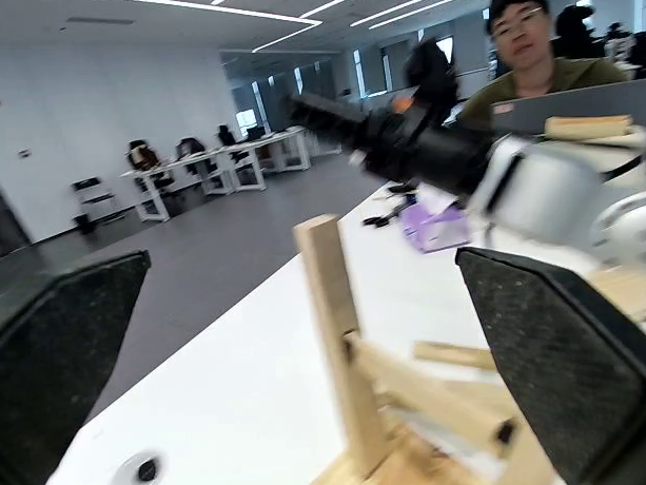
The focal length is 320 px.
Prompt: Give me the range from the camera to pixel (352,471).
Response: around 0.29 m

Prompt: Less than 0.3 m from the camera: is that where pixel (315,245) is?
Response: yes

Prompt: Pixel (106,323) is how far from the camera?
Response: around 0.08 m

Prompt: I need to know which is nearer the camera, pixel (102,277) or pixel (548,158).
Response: pixel (102,277)

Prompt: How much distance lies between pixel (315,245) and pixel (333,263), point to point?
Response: around 0.02 m

